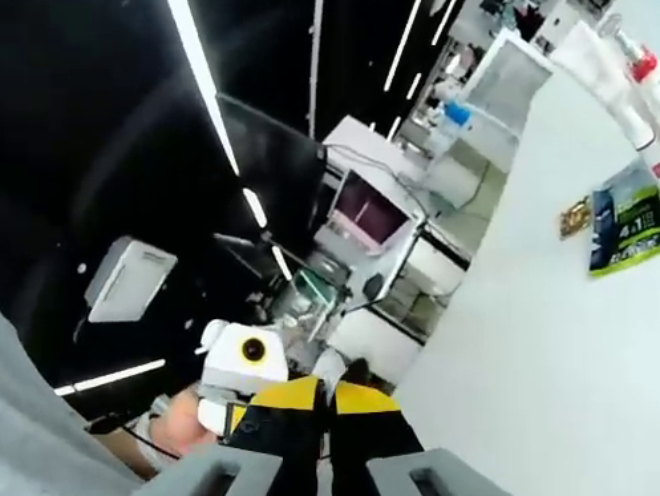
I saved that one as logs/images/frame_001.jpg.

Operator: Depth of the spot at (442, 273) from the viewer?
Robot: 1.95 metres
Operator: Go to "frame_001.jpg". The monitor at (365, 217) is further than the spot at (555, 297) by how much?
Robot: 0.62 metres
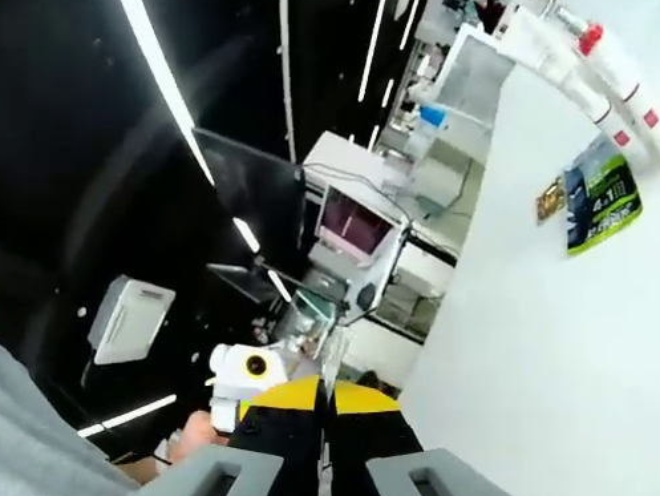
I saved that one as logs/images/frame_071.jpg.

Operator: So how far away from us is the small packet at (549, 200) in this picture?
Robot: 0.31 metres
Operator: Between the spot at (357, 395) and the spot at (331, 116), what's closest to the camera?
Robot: the spot at (357, 395)
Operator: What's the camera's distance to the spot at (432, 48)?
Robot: 4.69 metres
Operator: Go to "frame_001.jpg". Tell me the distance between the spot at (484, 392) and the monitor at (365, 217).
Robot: 0.67 metres
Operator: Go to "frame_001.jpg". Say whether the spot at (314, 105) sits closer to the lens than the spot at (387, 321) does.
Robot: no
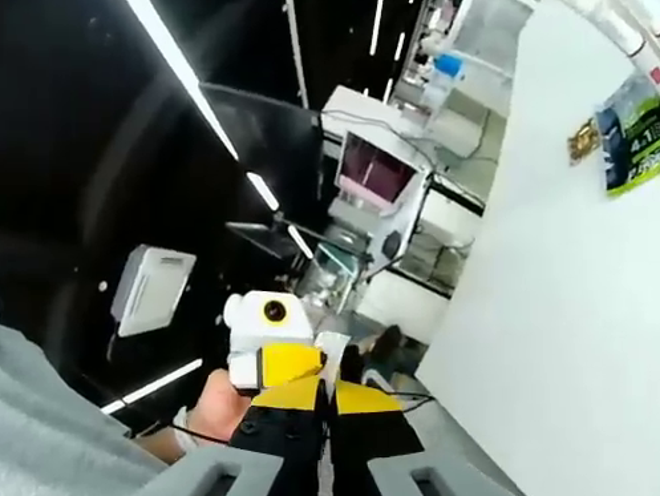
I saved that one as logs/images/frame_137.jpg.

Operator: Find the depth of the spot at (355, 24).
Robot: 3.58 metres
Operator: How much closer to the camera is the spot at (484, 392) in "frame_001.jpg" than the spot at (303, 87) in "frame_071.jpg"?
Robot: 3.18 metres
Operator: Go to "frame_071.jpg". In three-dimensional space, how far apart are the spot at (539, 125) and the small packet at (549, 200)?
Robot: 0.22 metres
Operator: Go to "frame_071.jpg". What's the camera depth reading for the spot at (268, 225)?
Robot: 1.05 metres
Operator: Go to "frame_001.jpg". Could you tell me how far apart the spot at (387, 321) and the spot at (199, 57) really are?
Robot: 2.05 metres
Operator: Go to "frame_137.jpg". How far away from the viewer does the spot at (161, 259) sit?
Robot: 2.21 metres
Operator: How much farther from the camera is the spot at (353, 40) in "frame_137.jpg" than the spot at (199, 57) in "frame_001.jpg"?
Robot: 2.49 metres
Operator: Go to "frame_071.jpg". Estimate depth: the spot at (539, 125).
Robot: 0.40 metres
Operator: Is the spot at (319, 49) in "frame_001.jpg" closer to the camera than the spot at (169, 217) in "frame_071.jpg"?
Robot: no
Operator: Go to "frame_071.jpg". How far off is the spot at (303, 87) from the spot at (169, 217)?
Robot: 2.50 metres
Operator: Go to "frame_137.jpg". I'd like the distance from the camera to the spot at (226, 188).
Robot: 3.13 metres
